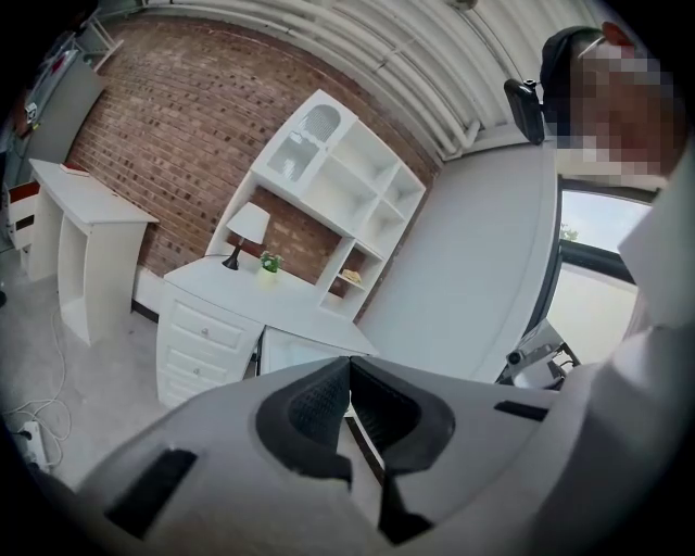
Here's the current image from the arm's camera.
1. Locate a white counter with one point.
228,286
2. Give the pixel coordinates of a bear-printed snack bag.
Can't see any bear-printed snack bag
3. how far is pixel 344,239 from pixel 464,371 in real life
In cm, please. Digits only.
113
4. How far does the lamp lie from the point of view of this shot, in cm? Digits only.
73
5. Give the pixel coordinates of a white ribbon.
Not in view
